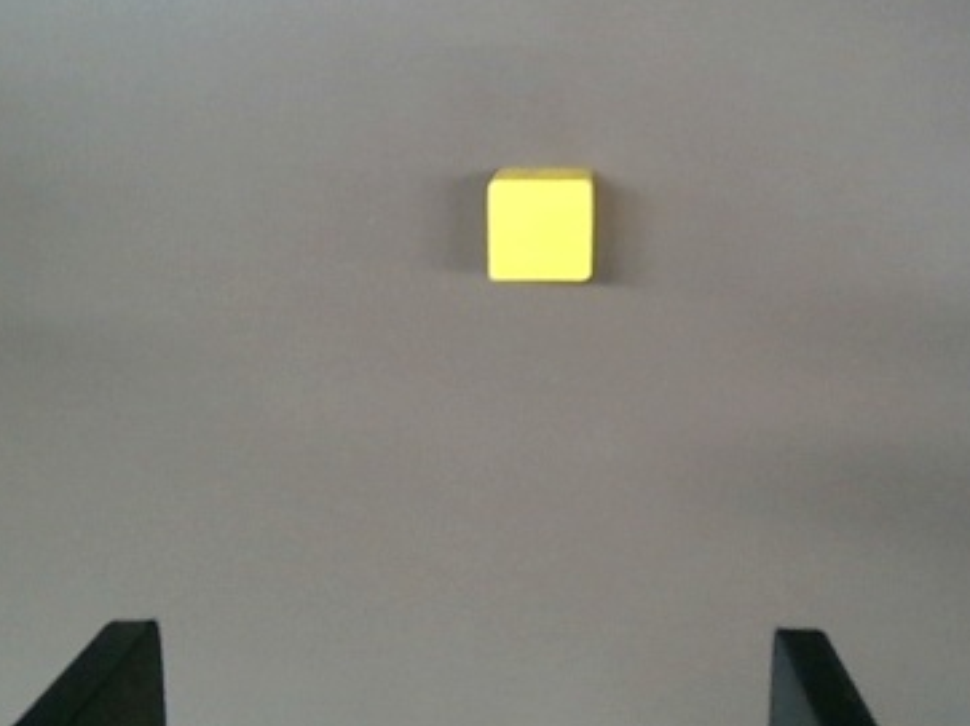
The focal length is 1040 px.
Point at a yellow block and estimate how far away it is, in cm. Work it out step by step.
Pixel: (534, 207)
Opposite edges: (541, 170), (541, 279)
Size in the image = 279 - 170 = 109 px
True size ≈ 5.3 cm
Distance from the camera = focal length · true size / size in the image = 1040 · 5.3 / 109 = 50.6 cm
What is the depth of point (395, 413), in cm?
58.0
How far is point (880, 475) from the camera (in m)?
0.564
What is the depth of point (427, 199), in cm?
55.2
